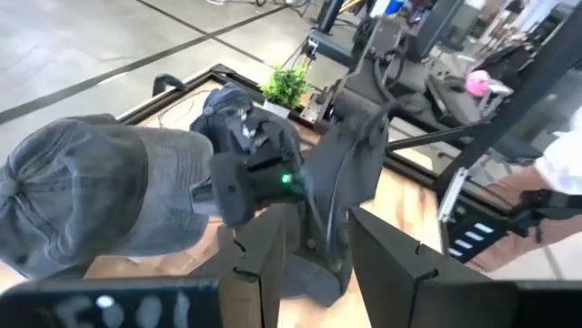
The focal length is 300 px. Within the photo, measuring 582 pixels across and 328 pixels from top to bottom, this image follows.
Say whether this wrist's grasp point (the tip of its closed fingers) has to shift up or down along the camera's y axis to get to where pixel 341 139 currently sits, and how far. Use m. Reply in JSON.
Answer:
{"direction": "up", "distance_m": 0.041}

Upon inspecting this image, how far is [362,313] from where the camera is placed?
0.47 m

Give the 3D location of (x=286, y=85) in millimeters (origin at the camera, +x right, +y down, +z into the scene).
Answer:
(-16, -195, 700)

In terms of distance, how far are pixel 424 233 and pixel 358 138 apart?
19.95 inches

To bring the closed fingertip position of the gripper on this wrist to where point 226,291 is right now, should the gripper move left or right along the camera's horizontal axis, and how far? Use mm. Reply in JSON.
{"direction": "left", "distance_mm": 19}

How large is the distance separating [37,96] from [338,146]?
2.11 m

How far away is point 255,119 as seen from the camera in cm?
31.2

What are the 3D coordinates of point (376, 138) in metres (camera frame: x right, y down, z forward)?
(0.070, -0.024, 0.246)

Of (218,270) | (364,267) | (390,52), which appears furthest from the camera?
(390,52)

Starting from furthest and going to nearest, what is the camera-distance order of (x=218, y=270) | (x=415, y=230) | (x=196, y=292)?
(x=415, y=230)
(x=218, y=270)
(x=196, y=292)

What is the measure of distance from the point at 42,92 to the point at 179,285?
7.381ft

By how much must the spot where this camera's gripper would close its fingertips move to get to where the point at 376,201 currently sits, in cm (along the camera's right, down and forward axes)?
(18.0, 5.9, 56.1)

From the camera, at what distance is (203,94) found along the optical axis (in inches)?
29.33

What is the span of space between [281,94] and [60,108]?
1.61m

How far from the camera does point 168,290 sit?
0.04m

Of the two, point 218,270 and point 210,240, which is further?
point 210,240

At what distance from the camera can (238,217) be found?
0.774 ft

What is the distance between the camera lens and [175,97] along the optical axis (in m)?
0.69

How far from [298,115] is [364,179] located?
0.55 metres

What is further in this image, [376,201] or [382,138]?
[376,201]

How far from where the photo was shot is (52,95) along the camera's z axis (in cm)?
170.5

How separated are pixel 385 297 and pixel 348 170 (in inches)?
6.45

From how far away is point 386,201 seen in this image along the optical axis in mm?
683

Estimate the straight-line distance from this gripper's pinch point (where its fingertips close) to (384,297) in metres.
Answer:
0.04

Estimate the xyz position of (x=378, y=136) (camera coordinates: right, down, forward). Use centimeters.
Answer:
(7.2, -2.6, 24.8)

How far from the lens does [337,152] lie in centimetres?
23.4
